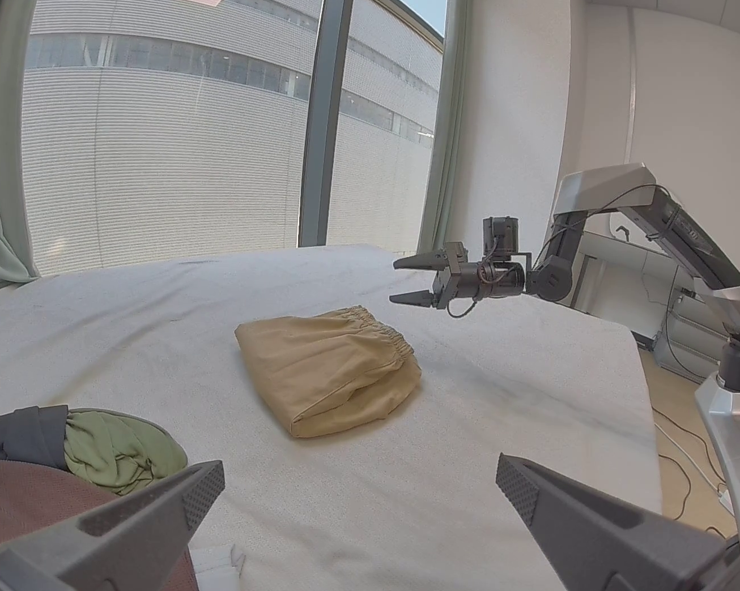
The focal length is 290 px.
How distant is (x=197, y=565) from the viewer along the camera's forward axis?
0.487 ft

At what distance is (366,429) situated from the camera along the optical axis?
1.133ft

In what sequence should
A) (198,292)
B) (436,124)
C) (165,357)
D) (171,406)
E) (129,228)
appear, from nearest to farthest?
(171,406) → (165,357) → (198,292) → (129,228) → (436,124)

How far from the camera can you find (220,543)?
0.180 m

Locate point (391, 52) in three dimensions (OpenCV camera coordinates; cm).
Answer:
(15.7, -157.3, 160.3)

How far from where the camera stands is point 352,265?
118.7 centimetres

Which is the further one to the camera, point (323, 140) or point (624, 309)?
point (624, 309)

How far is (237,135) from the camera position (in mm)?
1165

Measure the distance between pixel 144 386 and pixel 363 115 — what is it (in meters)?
1.743

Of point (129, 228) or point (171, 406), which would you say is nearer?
point (171, 406)

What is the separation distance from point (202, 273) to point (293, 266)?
328 mm

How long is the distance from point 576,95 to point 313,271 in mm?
2277

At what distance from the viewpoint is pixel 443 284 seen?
0.421 metres

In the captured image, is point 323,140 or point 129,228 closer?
point 129,228

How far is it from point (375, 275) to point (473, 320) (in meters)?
0.430

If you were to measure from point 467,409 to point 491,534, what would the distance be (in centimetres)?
19.8

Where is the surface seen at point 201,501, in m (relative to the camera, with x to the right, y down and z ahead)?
(-0.052, 0.063, 0.070)

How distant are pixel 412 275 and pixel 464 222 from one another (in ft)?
3.855

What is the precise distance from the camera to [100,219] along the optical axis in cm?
82.2

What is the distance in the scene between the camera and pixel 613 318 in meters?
2.121

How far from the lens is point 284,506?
0.750 feet

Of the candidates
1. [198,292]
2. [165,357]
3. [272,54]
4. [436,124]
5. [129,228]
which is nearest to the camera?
[165,357]

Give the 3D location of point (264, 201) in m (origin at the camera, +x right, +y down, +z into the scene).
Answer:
(-0.514, -0.472, 1.379)
